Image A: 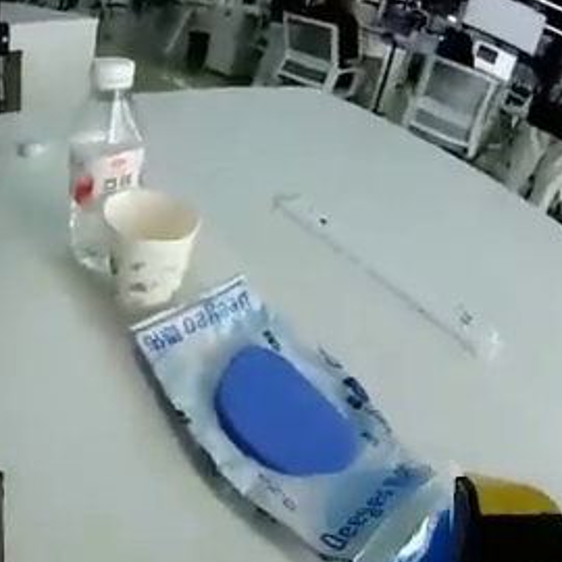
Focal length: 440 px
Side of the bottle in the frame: left.
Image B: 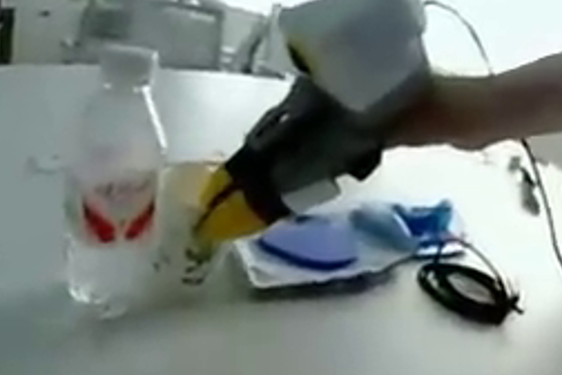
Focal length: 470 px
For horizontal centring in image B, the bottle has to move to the right.
